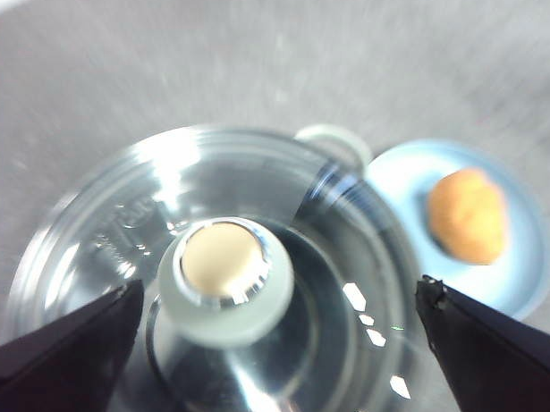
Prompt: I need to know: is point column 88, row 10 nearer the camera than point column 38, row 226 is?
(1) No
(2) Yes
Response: 1

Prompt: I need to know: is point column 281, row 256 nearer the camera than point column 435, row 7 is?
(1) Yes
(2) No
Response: 1

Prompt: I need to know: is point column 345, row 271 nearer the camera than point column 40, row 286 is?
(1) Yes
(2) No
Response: 2

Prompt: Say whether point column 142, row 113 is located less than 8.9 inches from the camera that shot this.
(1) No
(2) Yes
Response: 1

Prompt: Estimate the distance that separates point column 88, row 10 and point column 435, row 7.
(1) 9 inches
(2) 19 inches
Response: 2

